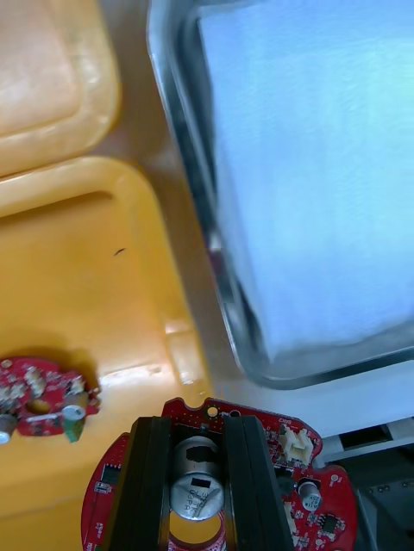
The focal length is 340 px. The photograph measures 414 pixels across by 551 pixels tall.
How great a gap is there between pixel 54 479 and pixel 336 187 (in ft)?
1.089

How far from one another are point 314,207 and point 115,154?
0.418ft

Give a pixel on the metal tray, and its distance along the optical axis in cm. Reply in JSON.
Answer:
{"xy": [185, 172], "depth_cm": 18.2}

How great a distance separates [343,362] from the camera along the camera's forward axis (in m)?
0.242

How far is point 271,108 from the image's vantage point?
19.2 cm

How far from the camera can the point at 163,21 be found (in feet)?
0.496

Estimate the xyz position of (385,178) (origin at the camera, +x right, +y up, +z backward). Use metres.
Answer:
(0.118, 0.056, -0.212)

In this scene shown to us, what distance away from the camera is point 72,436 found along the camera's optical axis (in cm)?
25.6

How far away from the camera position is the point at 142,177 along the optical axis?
0.182 meters

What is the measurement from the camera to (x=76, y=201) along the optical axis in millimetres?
206

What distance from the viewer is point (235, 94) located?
188 millimetres

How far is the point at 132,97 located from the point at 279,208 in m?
0.109

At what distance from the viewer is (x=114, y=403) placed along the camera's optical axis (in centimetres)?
26.7

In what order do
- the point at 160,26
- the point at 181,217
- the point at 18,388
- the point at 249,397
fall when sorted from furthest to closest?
the point at 249,397 → the point at 18,388 → the point at 181,217 → the point at 160,26

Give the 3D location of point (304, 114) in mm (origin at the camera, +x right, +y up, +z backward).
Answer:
(61, 88, -195)

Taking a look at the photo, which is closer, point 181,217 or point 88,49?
point 88,49

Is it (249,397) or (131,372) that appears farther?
(249,397)

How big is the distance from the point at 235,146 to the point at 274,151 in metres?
0.024
